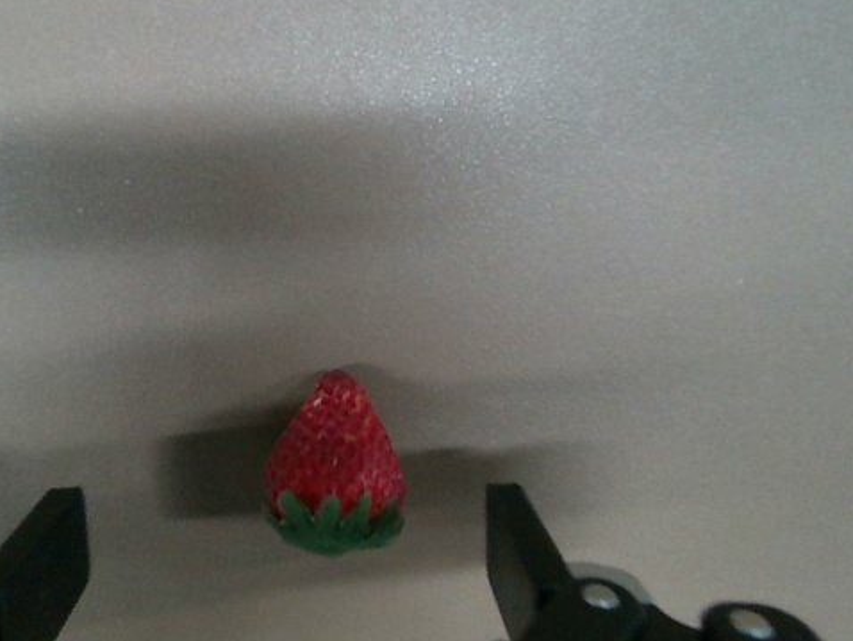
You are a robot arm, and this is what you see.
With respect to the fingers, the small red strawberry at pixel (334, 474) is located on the right.
